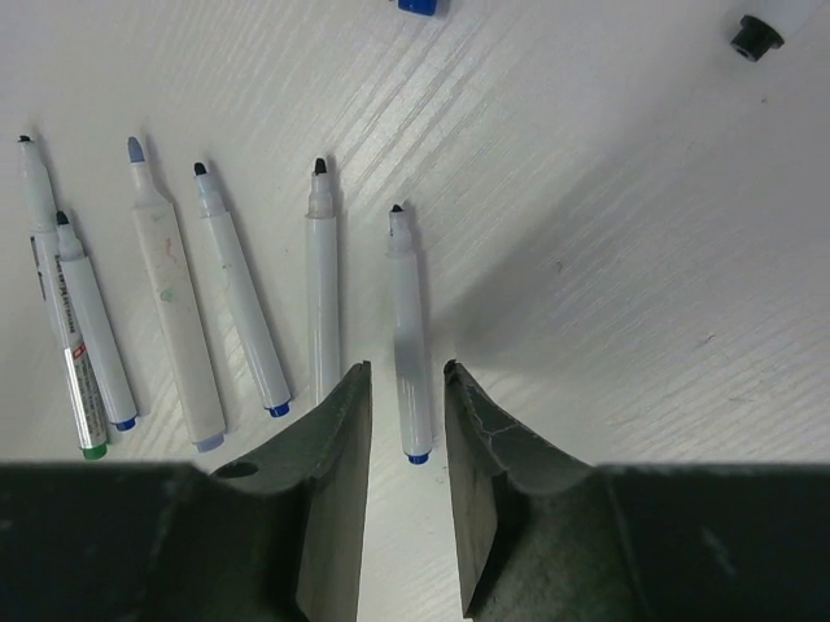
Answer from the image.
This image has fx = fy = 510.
Starting at the middle of the photo, does the path to the black cap at (x=756, y=38) head away from or towards the right border?
A. away from B. towards
B
Suppose the arm on whichever side of the frame is closer handles the black cap at (x=756, y=38). Is that the right-side arm?
A. no B. yes
B
